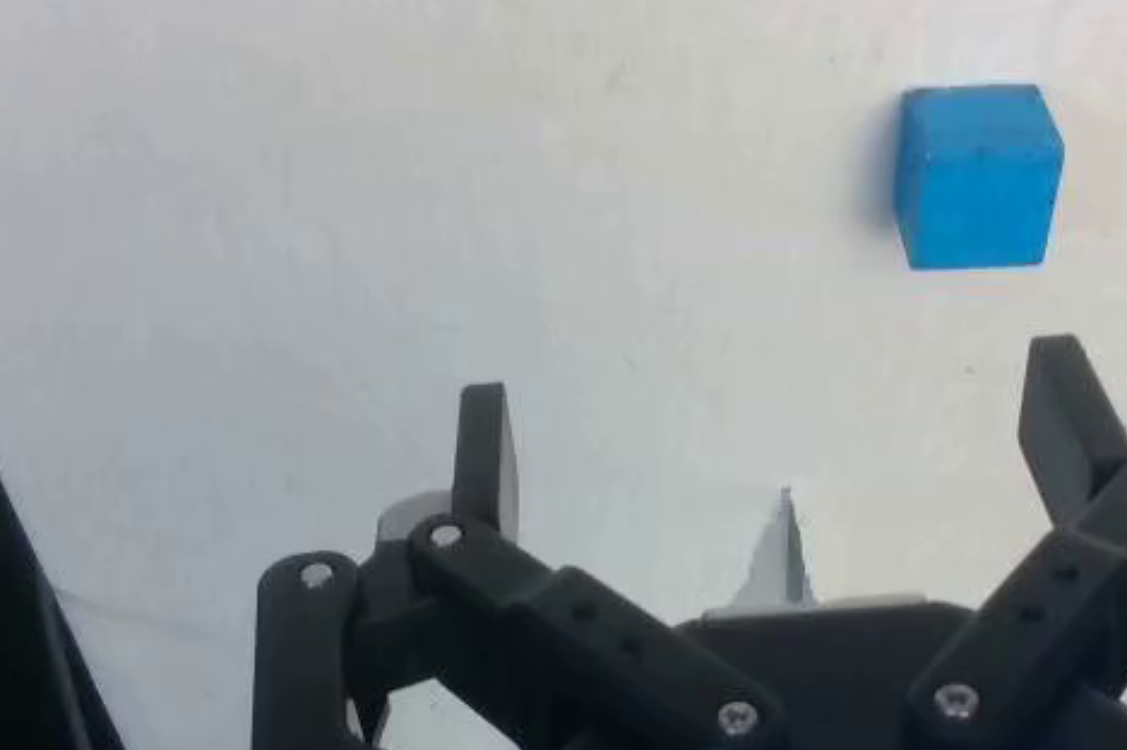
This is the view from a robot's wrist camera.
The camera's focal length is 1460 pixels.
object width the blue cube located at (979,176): 6.5 cm
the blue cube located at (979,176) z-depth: 52.7 cm
